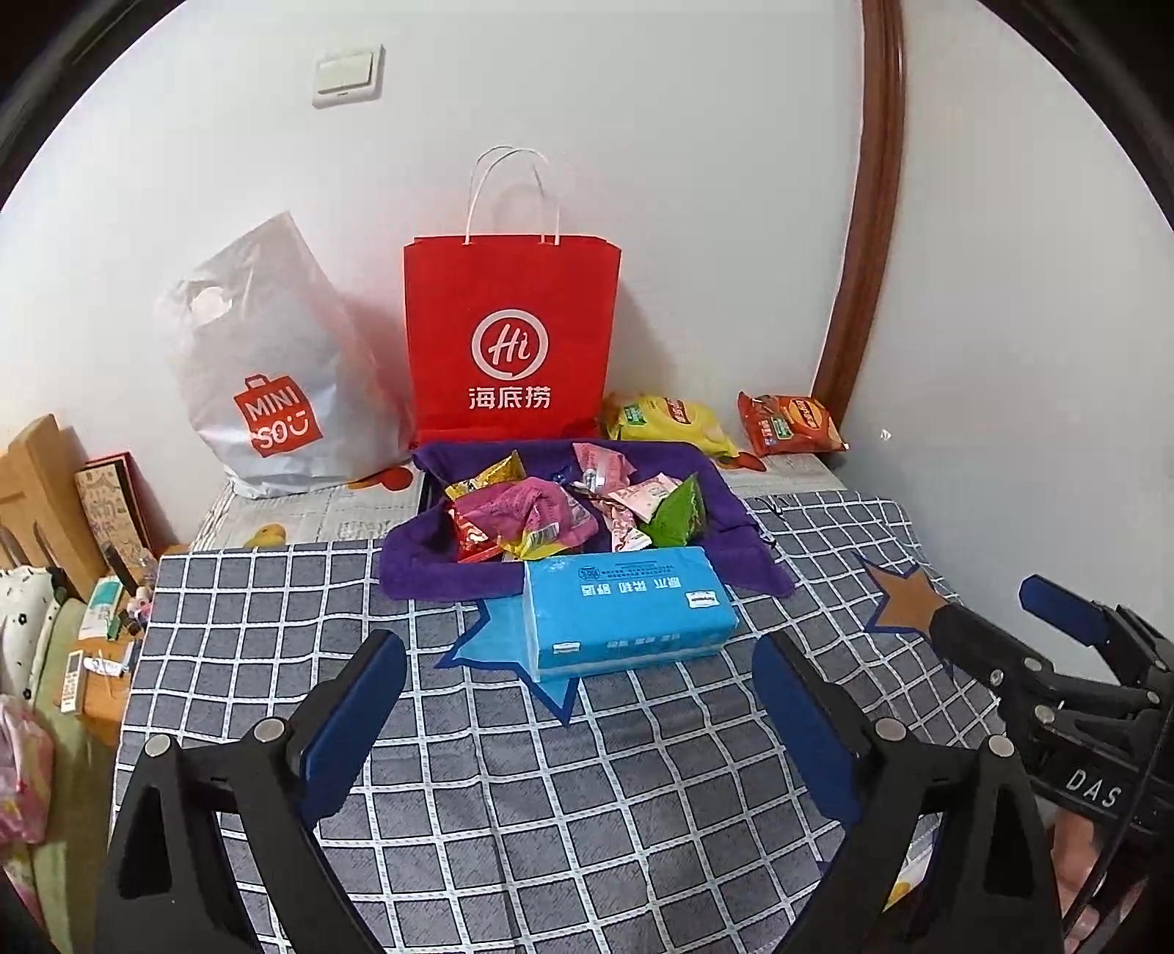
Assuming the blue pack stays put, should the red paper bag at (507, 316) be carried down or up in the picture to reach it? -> Down.
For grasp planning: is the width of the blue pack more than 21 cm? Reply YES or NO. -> NO.
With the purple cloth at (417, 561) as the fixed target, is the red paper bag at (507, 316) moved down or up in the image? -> Down.
